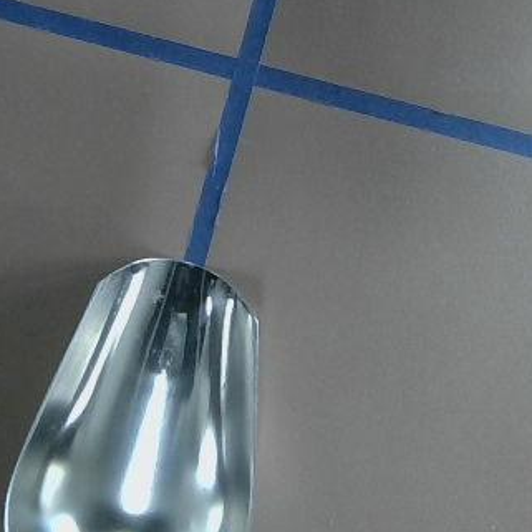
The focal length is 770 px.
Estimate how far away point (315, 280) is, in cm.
34.3
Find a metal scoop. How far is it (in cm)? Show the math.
Position in the image: (133, 471)
Edges: (40, 410), (256, 410)
Span in pixels = 256 - 40 = 216 px
True span: about 9.1 cm
Distance from the camera = focal length * true span / span in pixels = 770 * 9.1 / 216 = 32.4 cm
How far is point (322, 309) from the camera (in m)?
0.343
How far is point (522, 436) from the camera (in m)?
0.343
